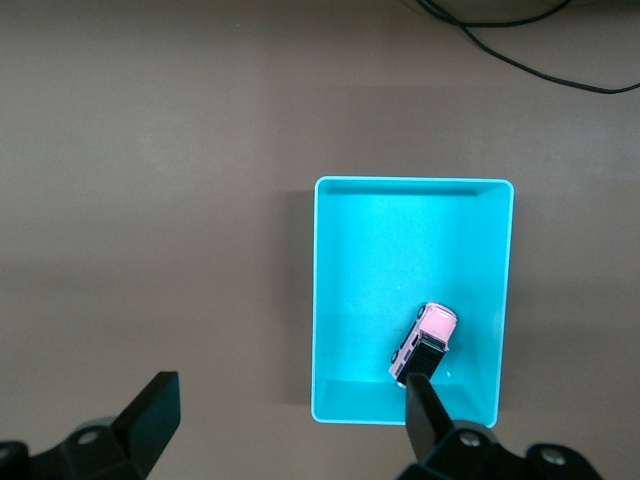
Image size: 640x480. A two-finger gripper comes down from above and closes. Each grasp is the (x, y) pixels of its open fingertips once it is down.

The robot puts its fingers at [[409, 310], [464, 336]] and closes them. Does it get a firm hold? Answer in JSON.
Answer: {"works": false, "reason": "blocked"}

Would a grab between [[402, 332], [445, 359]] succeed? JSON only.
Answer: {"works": true}

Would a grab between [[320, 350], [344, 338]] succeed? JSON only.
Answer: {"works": false, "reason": "finger_hits_object"}

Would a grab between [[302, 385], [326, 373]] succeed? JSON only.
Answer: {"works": true}

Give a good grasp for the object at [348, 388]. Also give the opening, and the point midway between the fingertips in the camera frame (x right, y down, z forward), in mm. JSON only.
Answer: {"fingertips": [[303, 370], [326, 357]], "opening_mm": 38, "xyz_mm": [-10, 169, 536]}

